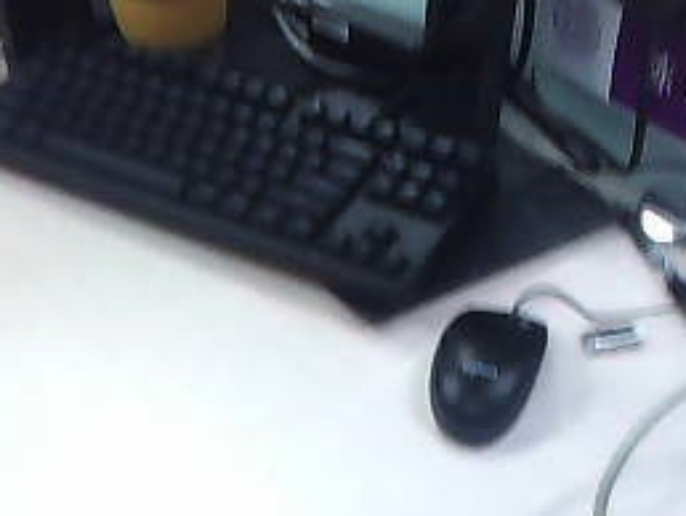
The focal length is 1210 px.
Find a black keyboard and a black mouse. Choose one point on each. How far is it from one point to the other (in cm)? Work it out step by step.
Black keyboard: pixel (307, 179), depth ~ 78.5 cm
Black mouse: pixel (490, 352), depth ~ 68.7 cm
Gap across the image ~ 16.0 cm
Depth gap = 78.5 - 68.7 = 9.8 cm
Distance = sqrt(gap across the image**2 + depth gap**2) = sqrt(16.0**2 + 9.8**2) = 18.8 cm
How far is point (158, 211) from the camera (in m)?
0.79
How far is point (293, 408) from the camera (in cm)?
69.5
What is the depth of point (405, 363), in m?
0.73
